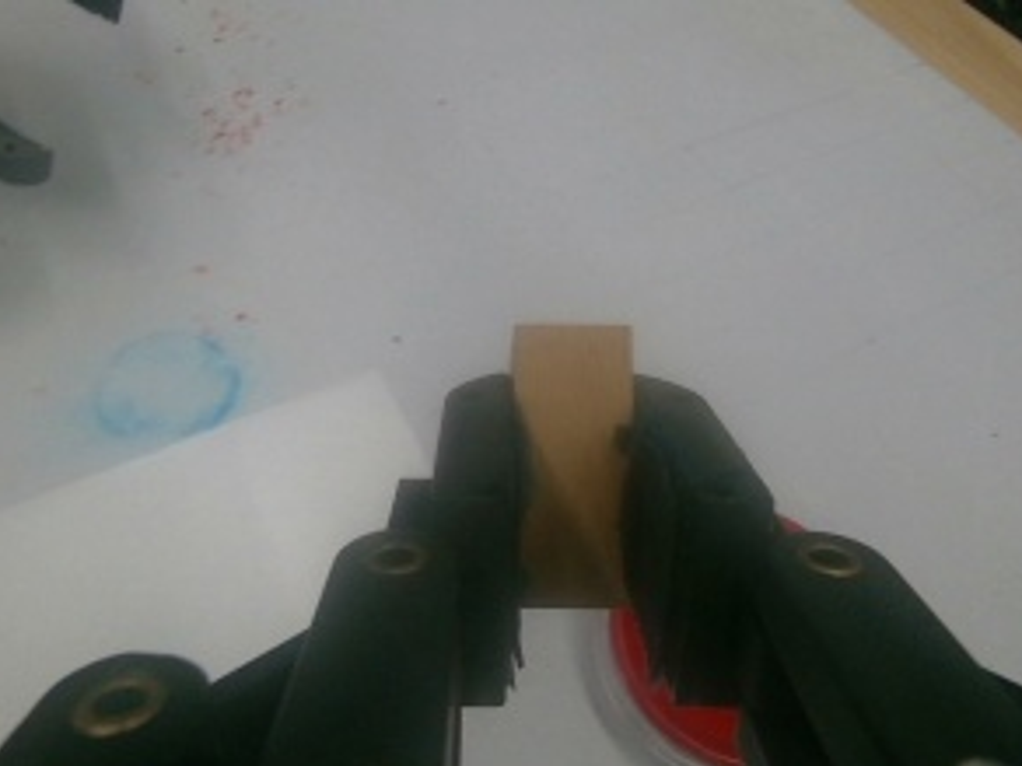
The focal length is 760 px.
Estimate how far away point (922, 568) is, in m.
0.239
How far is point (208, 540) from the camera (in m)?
0.231
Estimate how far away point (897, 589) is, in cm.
6.7
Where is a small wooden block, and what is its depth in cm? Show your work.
Location: (572, 358)
Endpoints: (572, 327), (572, 606)
Apparent size = 606 - 327 = 279 px
True size ~ 3.5 cm
Distance = focal length * true size / apparent size = 760 * 3.5 / 279 = 9.5 cm
